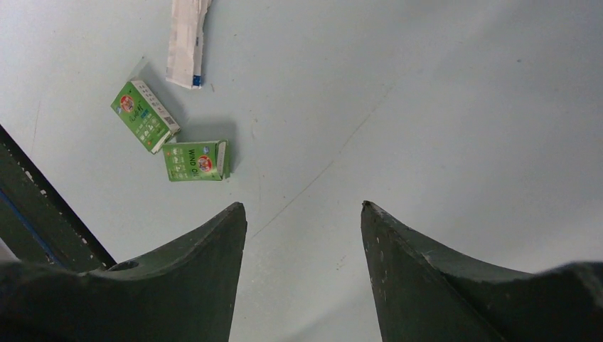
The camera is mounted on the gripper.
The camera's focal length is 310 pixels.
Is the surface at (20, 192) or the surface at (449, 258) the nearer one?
the surface at (449, 258)
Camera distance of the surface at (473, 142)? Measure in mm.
approximately 218 mm
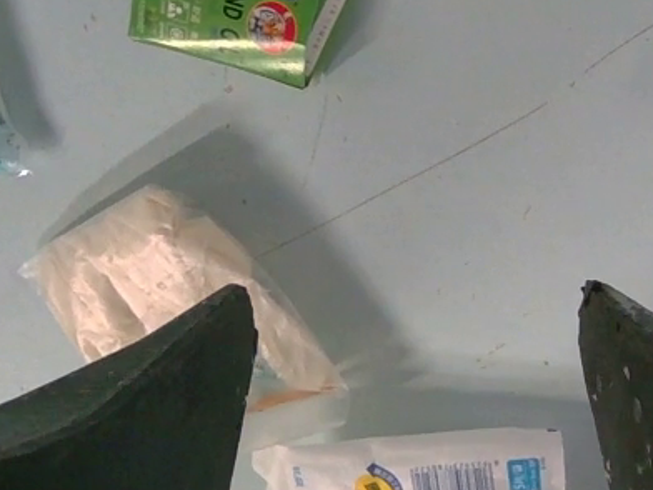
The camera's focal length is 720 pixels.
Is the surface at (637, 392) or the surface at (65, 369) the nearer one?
the surface at (637, 392)
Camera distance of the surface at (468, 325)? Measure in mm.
approximately 246 mm
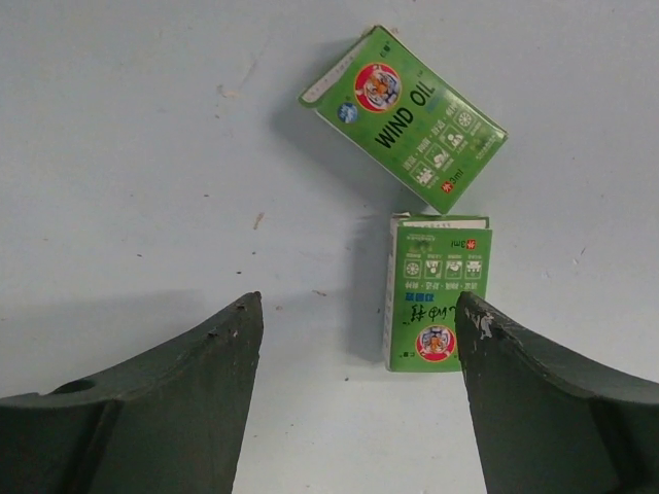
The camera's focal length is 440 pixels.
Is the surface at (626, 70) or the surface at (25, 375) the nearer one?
the surface at (626, 70)
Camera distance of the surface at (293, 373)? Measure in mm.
approximately 188 mm
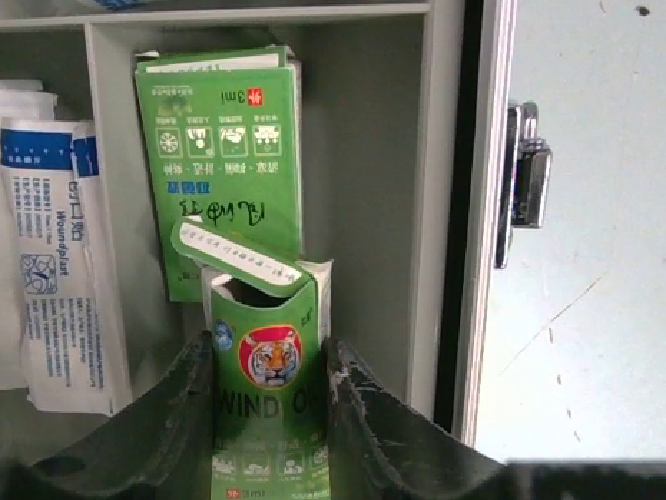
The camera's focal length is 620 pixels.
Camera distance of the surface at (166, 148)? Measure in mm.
approximately 136 mm
